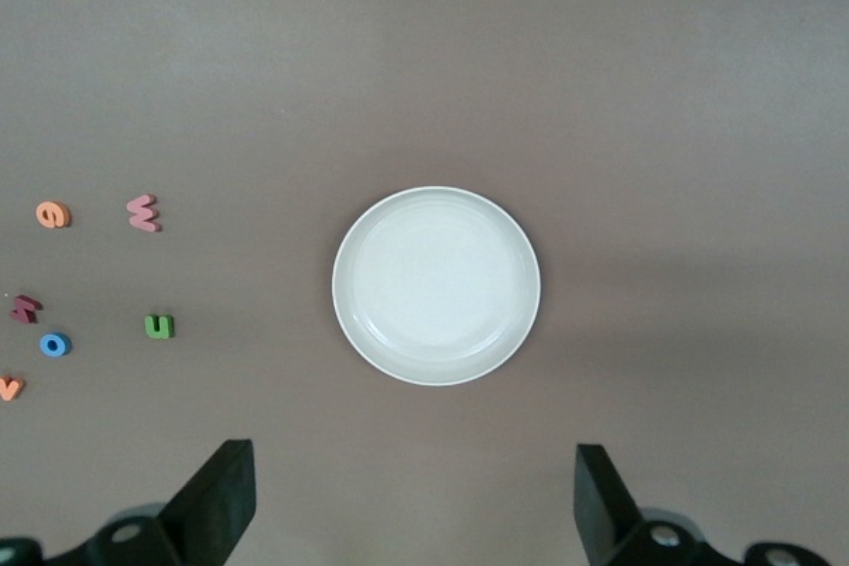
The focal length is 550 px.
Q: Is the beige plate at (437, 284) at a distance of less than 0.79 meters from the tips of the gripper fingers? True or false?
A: True.
